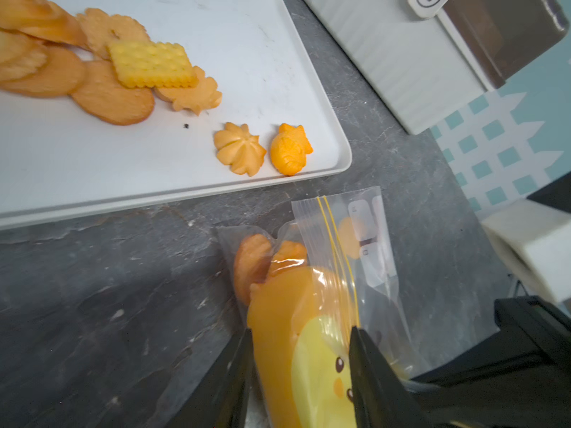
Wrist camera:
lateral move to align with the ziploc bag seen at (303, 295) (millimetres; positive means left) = -3
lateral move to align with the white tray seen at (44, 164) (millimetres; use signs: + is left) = 128
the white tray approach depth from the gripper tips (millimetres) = 54
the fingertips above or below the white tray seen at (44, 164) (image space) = below
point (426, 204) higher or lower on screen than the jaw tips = higher
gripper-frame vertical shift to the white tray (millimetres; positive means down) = -52
